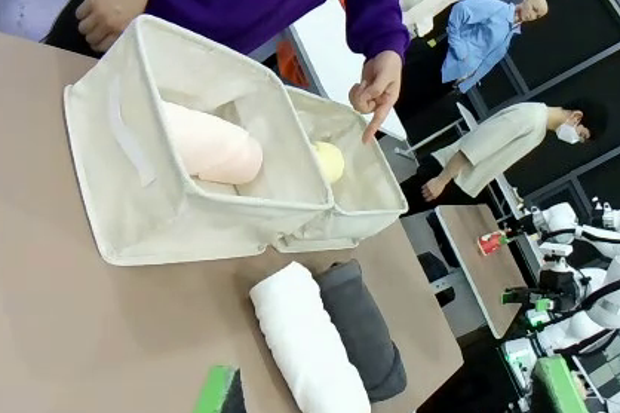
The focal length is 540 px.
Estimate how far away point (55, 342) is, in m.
0.391
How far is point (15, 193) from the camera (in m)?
0.413
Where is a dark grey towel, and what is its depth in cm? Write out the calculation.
Location: (355, 312)
Opposite edges: (332, 266), (392, 395)
Size in pixels = sqrt((392 - 332)^2 + (395 - 266)^2) = 142 px
True size: about 20.3 cm
Depth = focal length * true size / size in pixels = 540 * 20.3 / 142 = 77.2 cm
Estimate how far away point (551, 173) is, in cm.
424.1
